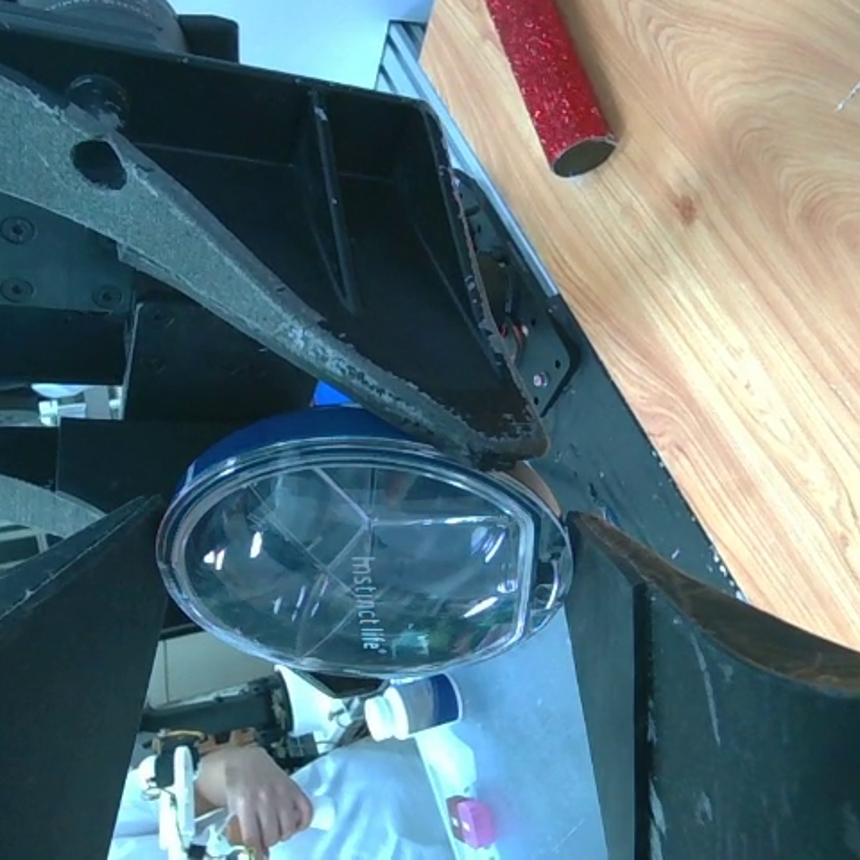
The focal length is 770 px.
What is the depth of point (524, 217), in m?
0.56
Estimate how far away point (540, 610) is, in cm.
13.3
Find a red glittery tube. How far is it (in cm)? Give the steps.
Pixel: (554, 85)
Edge pixels: (522, 92), (581, 67)
Size in the image = √((581 - 522)² + (92 - 67)²) = 64 px
Real size ≈ 3.7 cm
Depth = focal length × real size / size in the image = 770 × 3.7 / 64 = 44.5 cm
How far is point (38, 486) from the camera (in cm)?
17.6
